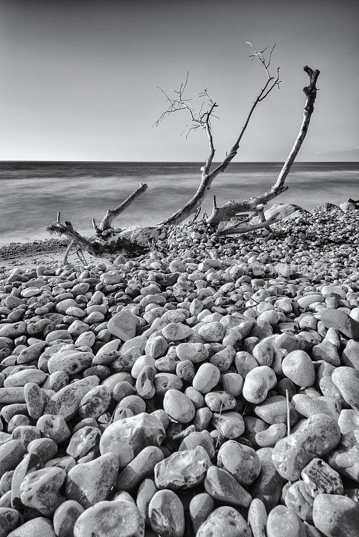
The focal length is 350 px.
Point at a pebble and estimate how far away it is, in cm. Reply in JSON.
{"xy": [132, 436], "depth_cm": 79.1}
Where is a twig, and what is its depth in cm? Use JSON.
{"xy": [288, 414], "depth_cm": 84.0}
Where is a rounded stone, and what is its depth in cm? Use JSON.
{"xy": [182, 469], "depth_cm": 72.2}
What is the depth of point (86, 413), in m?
0.910
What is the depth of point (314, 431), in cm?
75.8
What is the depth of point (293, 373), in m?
0.950
